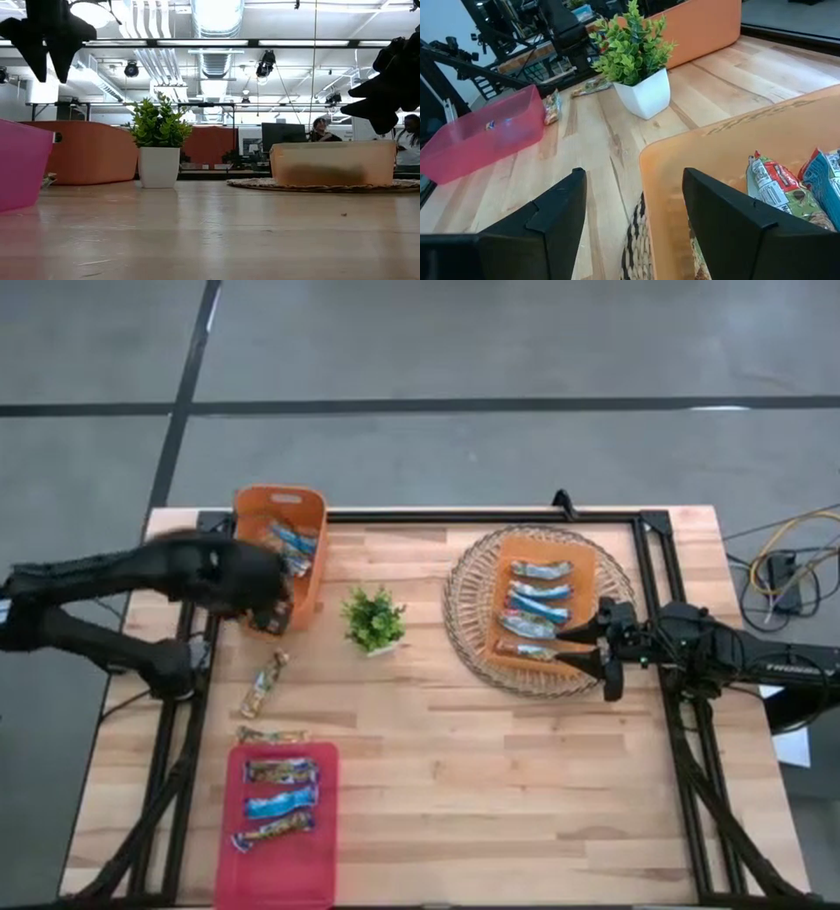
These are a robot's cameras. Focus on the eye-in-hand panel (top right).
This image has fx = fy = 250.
The gap from the gripper tips to the orange tray at (x=742, y=179) is around seven inches.
The pink bin at (x=485, y=136) sits seventeen inches from the gripper's fingertips.
Measured at the fingertips, my distance to the white pot at (x=644, y=94) is eleven inches.
